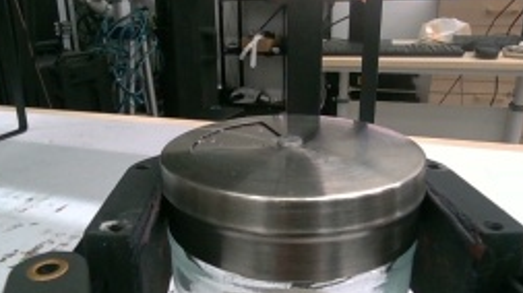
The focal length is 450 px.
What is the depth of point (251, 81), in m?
3.399
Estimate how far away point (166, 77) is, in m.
2.548
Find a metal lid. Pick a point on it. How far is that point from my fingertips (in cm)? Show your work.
Where the fingertips would meet: pixel (277, 187), depth ≈ 11.2 cm
Metal lid: pixel (294, 205), depth ≈ 7.0 cm
Forward = object depth - fingertip depth = 7.0 - 11.2 = -4.2 cm
Right of the fingertips ≈ -0.1 cm
Down from the fingertips ≈ 0.0 cm
Distance = sqrt(forward^2 + right^2 + down^2) = sqrt((-4.2)^2 + (-0.1)^2 + 0.0^2) = 4.2 cm
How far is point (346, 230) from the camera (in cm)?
7.2
